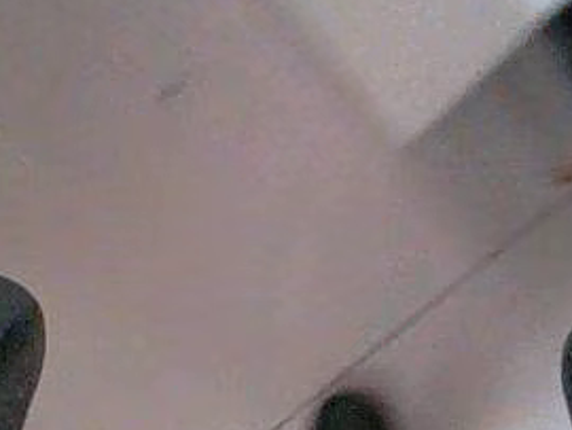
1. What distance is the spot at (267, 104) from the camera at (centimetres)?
63.9 centimetres
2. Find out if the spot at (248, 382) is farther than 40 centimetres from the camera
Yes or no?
yes
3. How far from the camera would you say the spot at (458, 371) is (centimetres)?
63.2 centimetres
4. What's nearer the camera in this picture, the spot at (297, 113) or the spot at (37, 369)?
the spot at (37, 369)
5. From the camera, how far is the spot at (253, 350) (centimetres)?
62.5 centimetres
